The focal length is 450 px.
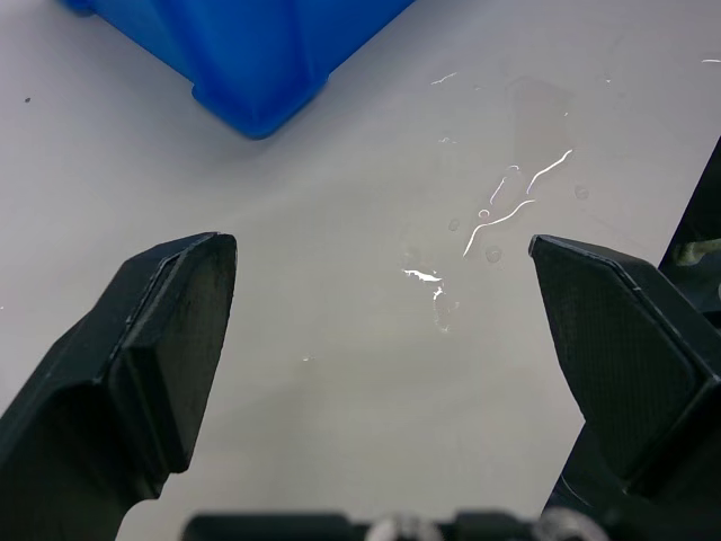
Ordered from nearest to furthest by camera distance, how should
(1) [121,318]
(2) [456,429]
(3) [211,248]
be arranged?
(1) [121,318] < (3) [211,248] < (2) [456,429]

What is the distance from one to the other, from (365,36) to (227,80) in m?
0.08

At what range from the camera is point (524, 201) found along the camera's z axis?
0.19m

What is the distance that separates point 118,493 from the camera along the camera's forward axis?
6.2 centimetres

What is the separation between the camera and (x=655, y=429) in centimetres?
6.1

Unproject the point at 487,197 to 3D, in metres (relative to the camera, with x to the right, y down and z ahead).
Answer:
(0.055, -0.030, 0.190)

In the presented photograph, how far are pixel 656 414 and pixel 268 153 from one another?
189 mm

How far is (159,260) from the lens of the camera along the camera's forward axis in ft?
0.23

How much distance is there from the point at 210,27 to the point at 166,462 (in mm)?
152

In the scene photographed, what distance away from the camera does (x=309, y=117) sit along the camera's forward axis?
22.1 cm

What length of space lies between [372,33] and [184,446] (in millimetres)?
216

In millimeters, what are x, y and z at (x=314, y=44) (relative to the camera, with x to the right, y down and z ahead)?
(-19, -98, 193)

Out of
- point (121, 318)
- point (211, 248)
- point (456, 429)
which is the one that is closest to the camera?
point (121, 318)

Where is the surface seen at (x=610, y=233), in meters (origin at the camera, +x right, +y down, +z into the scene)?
(0.101, -0.014, 0.176)

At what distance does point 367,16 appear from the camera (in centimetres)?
20.9

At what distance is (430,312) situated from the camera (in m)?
0.16

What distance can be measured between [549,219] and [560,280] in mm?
105

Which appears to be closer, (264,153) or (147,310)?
(147,310)

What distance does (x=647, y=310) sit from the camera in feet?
0.21

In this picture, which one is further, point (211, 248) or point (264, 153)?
point (264, 153)

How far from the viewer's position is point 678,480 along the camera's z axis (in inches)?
2.38

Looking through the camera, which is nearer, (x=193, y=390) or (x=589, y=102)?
(x=193, y=390)

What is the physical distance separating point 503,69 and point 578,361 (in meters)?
0.20
